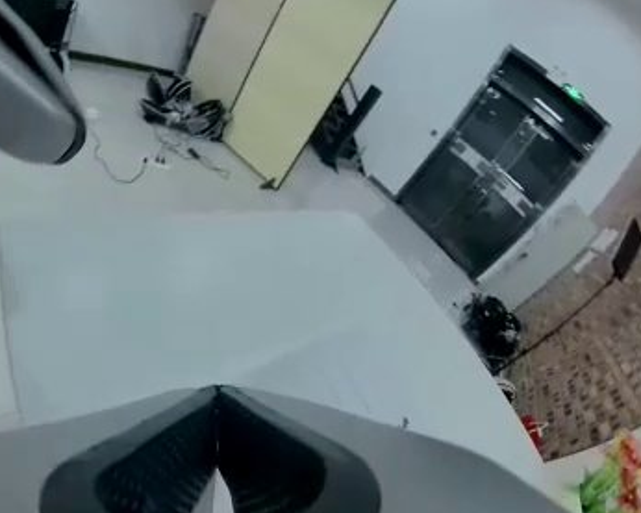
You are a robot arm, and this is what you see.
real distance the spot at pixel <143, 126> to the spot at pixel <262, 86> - 1.12 m
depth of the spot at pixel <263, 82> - 2.23 m
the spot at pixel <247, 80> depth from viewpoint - 2.29 m
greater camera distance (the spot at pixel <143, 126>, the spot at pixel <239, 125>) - The spot at pixel <239, 125>
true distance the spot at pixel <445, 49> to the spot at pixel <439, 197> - 2.47 m
